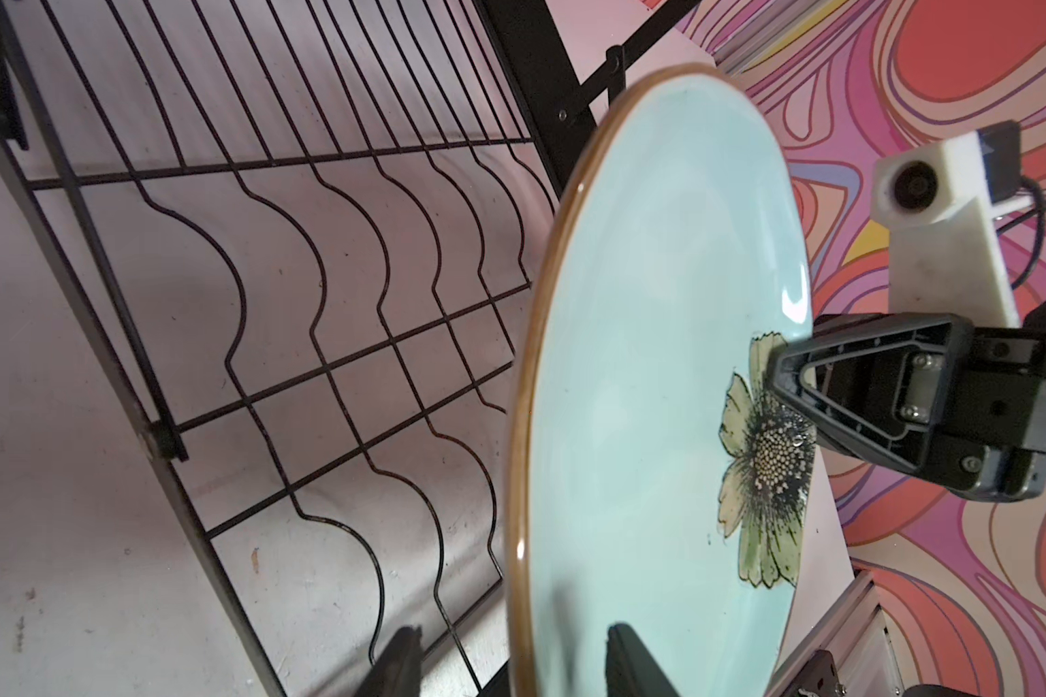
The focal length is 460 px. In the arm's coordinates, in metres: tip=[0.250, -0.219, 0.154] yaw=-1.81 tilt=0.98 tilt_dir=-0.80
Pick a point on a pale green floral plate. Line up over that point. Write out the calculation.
Pale green floral plate: pixel (662, 461)
Spot straight below the gripper: (510, 658)
Gap right in the image: about 0.048 m
Gap up in the image: about 0.041 m
Image right, in the arm's axes = (cos(yaw), sin(yaw)) = (cos(-1.81), sin(-1.81)) = (-0.237, -0.972)
Image up, in the arm's axes = (-sin(yaw), cos(yaw)) = (0.972, -0.237)
Move = gap right * image right + gap up * image up = 0.048 * (-0.237, -0.972) + 0.041 * (0.972, -0.237) = (0.028, -0.056) m
New position = tip + move = (0.250, -0.219) + (0.028, -0.056) = (0.278, -0.275) m
Length of the move = sqrt(0.028^2 + (-0.056)^2) = 0.063 m
Lined up to begin with (within 0.02 m)? 0.063 >= 0.02, so no
